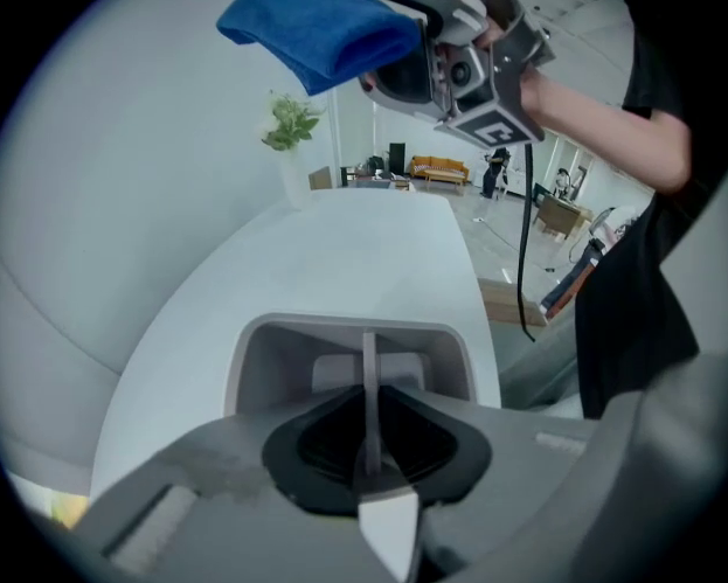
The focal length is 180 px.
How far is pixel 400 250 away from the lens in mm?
325

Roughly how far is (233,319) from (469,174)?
5209 mm

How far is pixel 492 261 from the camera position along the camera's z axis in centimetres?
167.5

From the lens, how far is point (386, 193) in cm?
59.0

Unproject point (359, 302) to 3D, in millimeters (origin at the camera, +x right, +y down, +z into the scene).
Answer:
(-6, 15, 242)

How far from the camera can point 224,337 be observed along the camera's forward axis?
211 mm

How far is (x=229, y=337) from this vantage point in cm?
21.1

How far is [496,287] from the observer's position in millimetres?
1174

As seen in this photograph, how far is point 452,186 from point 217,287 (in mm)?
4685

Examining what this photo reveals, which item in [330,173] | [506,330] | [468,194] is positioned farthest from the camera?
[468,194]

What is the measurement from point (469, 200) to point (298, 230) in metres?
3.703

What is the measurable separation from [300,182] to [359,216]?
21.1cm

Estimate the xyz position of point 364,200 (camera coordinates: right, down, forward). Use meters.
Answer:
(-0.001, -0.299, 0.544)

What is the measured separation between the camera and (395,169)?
3.580 meters

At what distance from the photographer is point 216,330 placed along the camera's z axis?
0.220 m

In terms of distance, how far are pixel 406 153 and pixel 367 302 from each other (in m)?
4.839

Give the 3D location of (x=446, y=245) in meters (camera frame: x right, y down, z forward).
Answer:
(0.166, -0.093, 0.331)

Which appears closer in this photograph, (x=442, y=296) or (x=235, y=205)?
(x=442, y=296)

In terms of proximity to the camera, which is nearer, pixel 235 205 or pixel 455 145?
pixel 235 205

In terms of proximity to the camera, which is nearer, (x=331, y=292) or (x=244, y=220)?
(x=331, y=292)

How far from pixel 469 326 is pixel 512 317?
3.929ft

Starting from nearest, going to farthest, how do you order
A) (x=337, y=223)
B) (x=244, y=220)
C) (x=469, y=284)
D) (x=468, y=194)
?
(x=469, y=284), (x=337, y=223), (x=244, y=220), (x=468, y=194)

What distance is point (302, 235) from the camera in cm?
39.4
